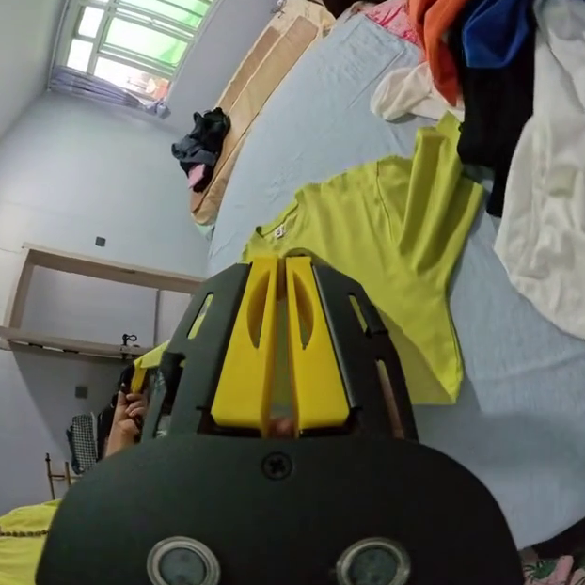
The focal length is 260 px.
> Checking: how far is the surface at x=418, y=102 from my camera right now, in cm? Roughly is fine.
About 35 centimeters from the camera.
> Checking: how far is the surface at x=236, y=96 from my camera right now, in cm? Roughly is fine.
About 201 centimeters from the camera.
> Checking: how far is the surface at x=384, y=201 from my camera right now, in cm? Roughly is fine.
About 40 centimeters from the camera.
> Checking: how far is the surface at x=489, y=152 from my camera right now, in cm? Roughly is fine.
About 23 centimeters from the camera.
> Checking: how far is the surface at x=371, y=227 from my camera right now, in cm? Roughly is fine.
About 43 centimeters from the camera.
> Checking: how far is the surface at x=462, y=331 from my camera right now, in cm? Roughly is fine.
About 30 centimeters from the camera.
